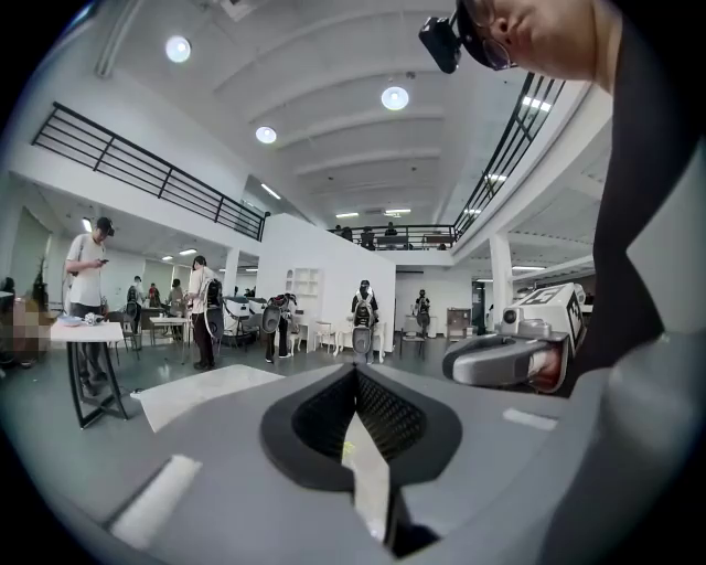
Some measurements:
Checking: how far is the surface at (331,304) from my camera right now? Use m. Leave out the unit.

3.783

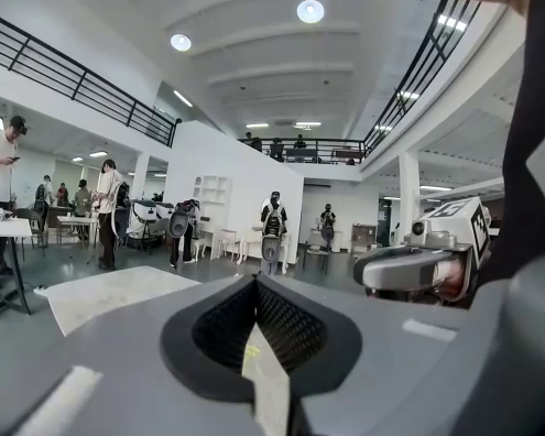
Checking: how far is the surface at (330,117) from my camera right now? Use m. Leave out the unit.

6.491

